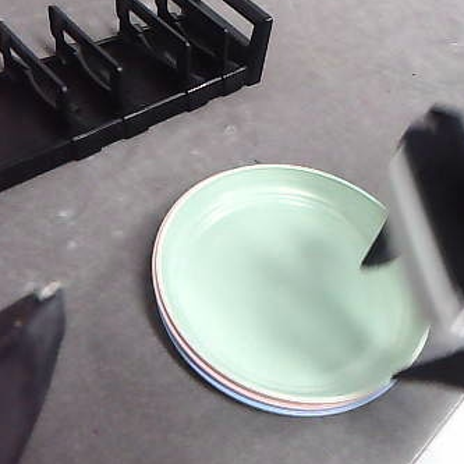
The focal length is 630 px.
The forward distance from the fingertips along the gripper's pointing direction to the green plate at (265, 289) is 0.310 m.
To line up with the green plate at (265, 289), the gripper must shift left.
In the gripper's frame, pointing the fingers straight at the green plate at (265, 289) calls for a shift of 0.019 m left and 0.200 m down.
